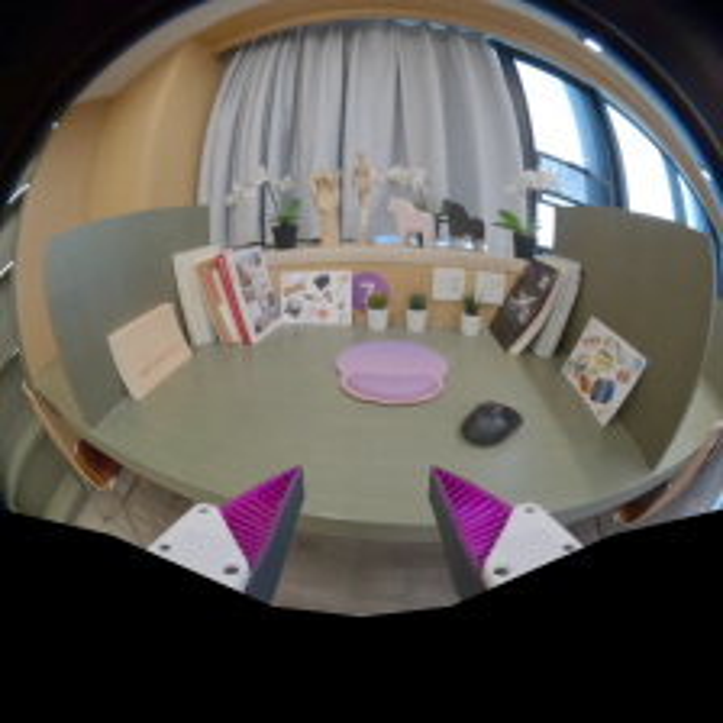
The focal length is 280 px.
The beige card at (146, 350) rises thirteen centimetres from the table.
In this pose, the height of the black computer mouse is three centimetres.
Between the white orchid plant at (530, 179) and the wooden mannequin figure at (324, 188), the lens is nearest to the white orchid plant.
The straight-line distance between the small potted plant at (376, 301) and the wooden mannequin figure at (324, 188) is thirty-eight centimetres.
